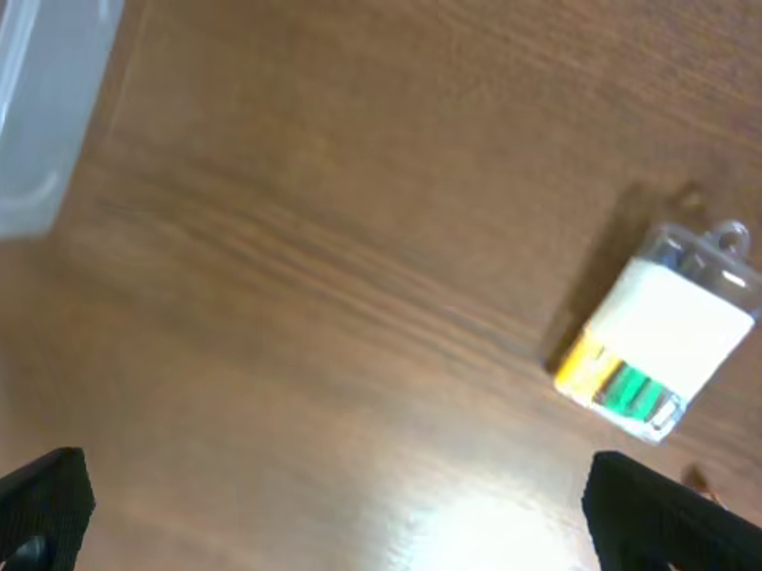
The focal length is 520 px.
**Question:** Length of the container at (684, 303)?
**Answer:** 14.1 centimetres

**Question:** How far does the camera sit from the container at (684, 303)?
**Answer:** 27.0 centimetres

